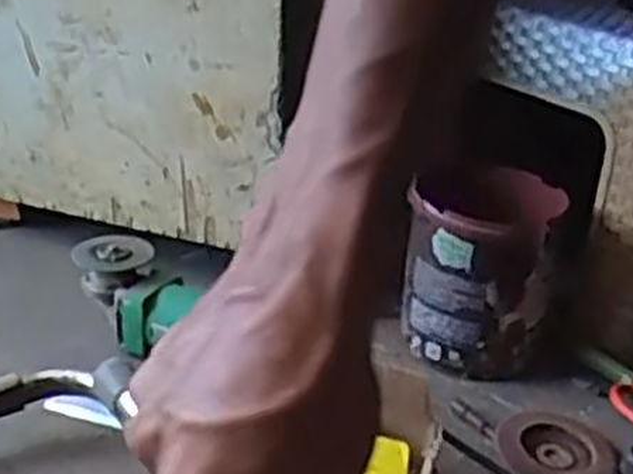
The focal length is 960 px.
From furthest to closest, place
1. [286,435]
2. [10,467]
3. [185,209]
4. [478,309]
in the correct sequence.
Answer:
[185,209] > [478,309] > [10,467] > [286,435]

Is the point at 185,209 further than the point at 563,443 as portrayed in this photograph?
Yes

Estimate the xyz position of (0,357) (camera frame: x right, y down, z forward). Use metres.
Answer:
(-0.288, 0.110, 0.865)

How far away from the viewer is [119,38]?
2.966ft

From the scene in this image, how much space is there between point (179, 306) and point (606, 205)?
1.286ft

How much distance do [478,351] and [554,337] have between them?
0.082 meters

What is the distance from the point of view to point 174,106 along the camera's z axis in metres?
0.911

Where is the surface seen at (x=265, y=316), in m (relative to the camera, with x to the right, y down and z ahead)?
(-0.017, 0.026, 0.317)

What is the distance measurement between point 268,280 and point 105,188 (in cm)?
69.3

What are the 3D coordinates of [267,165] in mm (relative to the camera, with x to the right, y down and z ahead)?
(-47, -67, 897)

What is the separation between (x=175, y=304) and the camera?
84.5cm

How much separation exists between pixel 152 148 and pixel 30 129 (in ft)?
0.497

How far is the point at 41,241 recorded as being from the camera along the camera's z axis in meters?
1.048

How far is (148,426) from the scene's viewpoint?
332 mm

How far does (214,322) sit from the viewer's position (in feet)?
1.085

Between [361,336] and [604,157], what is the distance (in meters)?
0.614

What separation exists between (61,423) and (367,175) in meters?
0.530

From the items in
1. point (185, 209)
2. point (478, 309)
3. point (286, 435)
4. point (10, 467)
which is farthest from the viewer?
point (185, 209)

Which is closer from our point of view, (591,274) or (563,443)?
(563,443)

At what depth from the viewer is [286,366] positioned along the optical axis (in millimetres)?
310

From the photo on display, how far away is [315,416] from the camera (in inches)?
12.34

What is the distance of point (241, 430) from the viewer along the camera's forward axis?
31.0 cm

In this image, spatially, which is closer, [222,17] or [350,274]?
[350,274]
